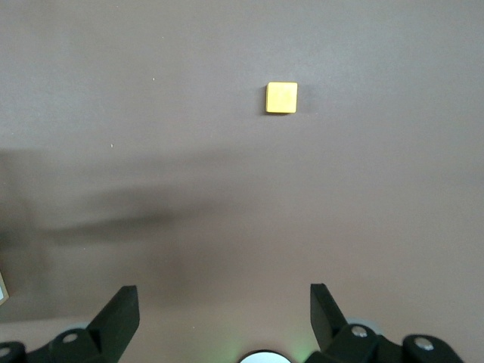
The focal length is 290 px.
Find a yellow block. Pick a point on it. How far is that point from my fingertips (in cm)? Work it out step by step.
Where the fingertips would meet: pixel (224, 289), depth ≈ 16.4 cm
Yellow block: pixel (281, 97), depth ≈ 51.3 cm
Ahead = object depth − fingertip depth = 51.3 − 16.4 = 34.9 cm
Right of the fingertips ≈ 7.7 cm
Down from the fingertips ≈ -20.8 cm
Distance = √(ahead² + right² + down²) = √(34.9² + 7.7² + (-20.8)²) = 41.4 cm
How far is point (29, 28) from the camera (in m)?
0.53
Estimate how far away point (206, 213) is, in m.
0.61
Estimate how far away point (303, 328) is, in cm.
67.3
